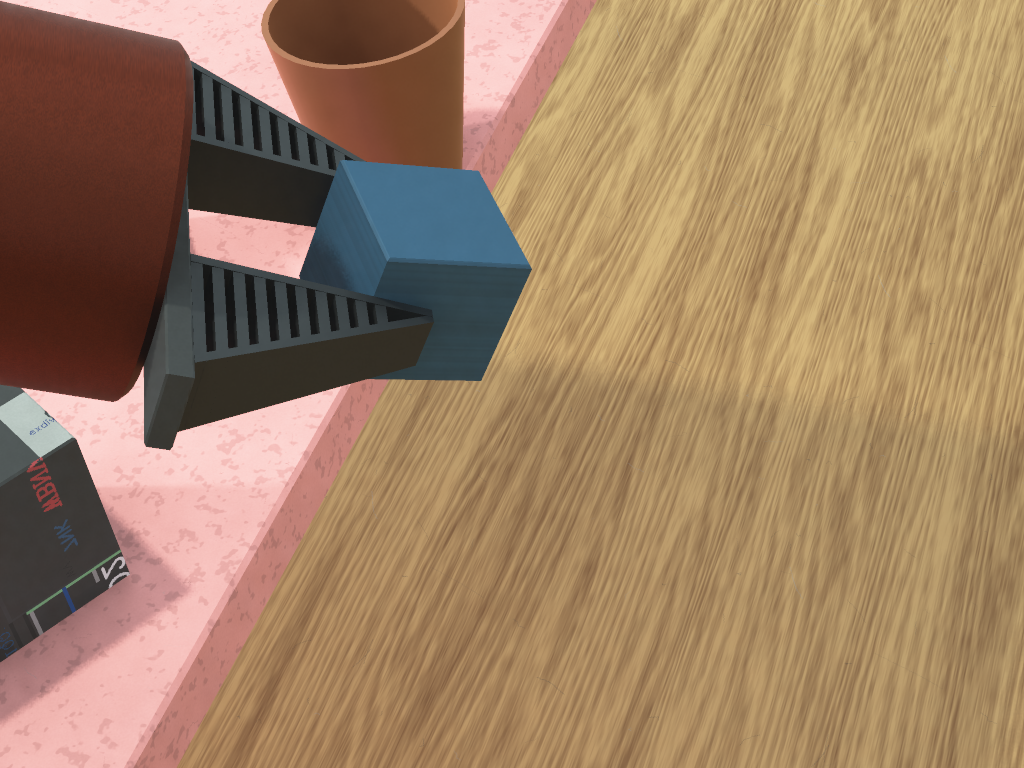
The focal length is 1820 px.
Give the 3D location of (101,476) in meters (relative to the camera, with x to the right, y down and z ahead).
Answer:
(-0.160, 0.036, 0.708)

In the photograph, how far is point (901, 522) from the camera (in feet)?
5.132

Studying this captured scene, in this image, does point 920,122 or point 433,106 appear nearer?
point 433,106

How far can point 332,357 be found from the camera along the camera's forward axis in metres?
0.403

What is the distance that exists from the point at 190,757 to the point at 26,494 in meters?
0.901

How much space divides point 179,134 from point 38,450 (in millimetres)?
260

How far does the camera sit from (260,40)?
36.38 inches

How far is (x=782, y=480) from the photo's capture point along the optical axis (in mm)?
1615

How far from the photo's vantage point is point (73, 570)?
64.7 cm

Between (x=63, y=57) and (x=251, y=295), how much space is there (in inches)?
2.54

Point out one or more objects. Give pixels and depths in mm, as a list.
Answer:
- block (423,257): 415 mm

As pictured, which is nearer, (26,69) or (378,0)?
(26,69)

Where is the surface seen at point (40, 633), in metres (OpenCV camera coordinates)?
(-0.169, 0.089, 0.651)

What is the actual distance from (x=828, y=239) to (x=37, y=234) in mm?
1537

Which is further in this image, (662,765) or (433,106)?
(662,765)

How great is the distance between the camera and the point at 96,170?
0.375 m

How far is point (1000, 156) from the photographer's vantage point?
1.911 metres

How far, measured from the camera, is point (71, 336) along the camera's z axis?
38.5cm
